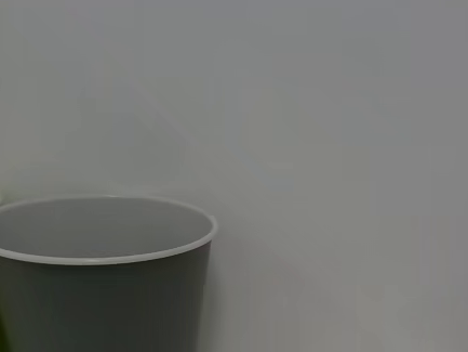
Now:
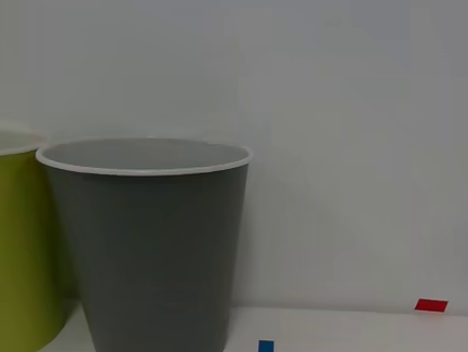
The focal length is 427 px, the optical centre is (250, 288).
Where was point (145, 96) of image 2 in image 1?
[107, 154]
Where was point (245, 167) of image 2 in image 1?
[208, 243]
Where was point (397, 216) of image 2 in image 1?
[375, 283]
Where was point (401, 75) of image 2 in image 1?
[380, 141]
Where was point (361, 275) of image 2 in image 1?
[337, 343]
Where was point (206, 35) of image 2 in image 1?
[174, 94]
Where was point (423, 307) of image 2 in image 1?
out of view
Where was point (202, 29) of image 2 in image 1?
[169, 88]
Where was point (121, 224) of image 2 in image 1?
[61, 312]
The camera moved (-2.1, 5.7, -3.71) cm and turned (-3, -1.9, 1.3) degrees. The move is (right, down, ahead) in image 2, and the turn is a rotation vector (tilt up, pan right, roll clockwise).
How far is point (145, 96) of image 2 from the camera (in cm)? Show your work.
In image 1: (107, 154)
Lens distortion: small
With the camera's turn undone = (107, 154) rotated by (3, 1.9, -1.3) degrees = (117, 134)
Parallax in y = 134 - 96 = 38 px
Pixels from centre = 134 - 288 = -154 px
Depth = (focal length · move down - pixels from centre · move ahead) / parallax = (427 · 5.7 - (-154) · (-3.71)) / 38 = (2433.9 - 571.34) / 38 = 1862.56 / 38 = 49.0 cm
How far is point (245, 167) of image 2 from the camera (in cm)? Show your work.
In image 1: (208, 243)
Lens distortion: small
With the camera's turn undone = (208, 243) rotated by (3, 1.9, -1.3) degrees = (221, 221)
Parallax in y = 221 - 167 = 54 px
Pixels from centre = 221 - 288 = -67 px
Depth = (focal length · move down - pixels from centre · move ahead) / parallax = (427 · 5.7 - (-67) · (-3.71)) / 54 = (2433.9 - 248.57) / 54 = 2185.33 / 54 = 40.5 cm
